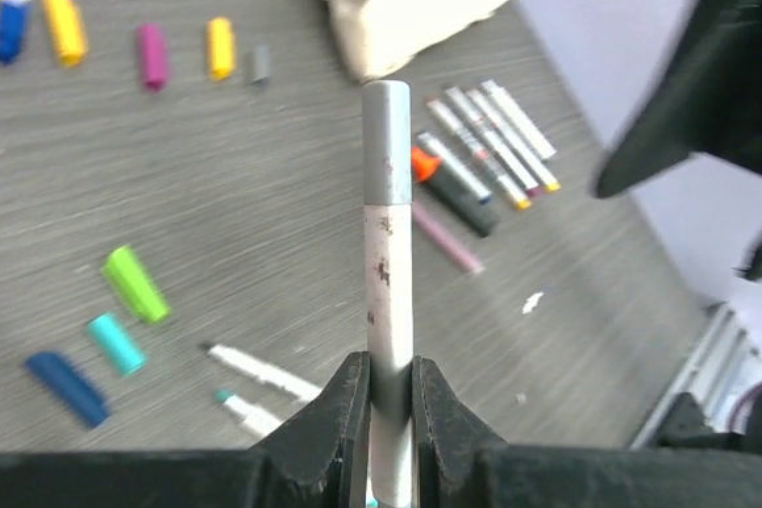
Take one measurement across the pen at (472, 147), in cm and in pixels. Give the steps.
Actual size ~ 13.1 cm
Edge pixels: (430, 100), (527, 207)
Size in the image = sqrt((527 - 430)**2 + (207 - 100)**2) = 144 px
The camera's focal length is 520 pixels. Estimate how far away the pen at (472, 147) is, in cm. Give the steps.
Distance from the camera = focal length * actual size / size in the image = 520 * 13.1 / 144 = 47.3 cm
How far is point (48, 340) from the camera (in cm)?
24.0
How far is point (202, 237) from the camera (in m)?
0.300
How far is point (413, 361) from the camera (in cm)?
13.8
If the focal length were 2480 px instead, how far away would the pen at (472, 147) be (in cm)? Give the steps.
Distance from the camera = focal length * actual size / size in the image = 2480 * 13.1 / 144 = 225.6 cm
